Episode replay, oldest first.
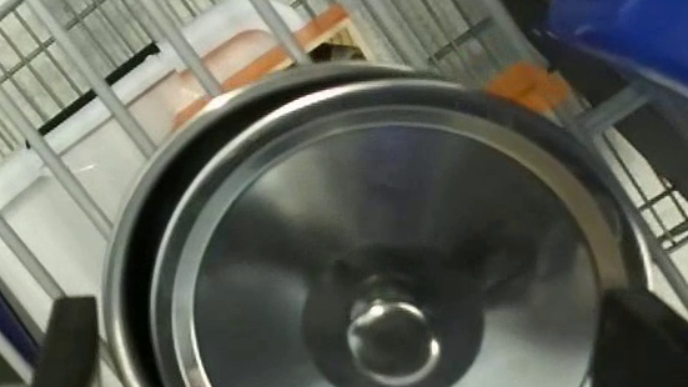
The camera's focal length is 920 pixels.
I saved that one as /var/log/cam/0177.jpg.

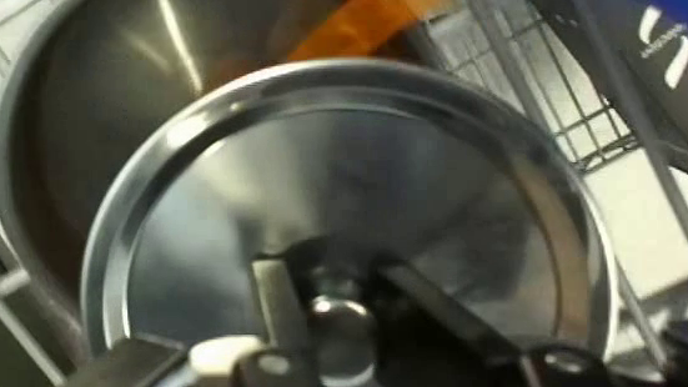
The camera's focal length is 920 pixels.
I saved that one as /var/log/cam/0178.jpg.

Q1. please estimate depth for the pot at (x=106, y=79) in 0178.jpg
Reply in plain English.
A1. About 19.4 cm from the camera.

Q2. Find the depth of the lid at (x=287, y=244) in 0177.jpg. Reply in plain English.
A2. The camera is 19.2 cm from the lid at (x=287, y=244) in 0177.jpg.

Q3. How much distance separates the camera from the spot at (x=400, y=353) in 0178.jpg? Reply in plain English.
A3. It's about 15.8 cm away.

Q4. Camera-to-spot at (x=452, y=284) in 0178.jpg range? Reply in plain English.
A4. It's about 18.3 cm away.

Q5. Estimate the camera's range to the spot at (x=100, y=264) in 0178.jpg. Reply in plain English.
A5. Roughly 17.5 cm.

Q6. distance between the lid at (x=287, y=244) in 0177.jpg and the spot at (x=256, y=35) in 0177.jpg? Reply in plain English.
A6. Estimated: 43.3 cm.

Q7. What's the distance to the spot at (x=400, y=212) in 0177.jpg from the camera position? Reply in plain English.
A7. It's about 18.8 cm away.

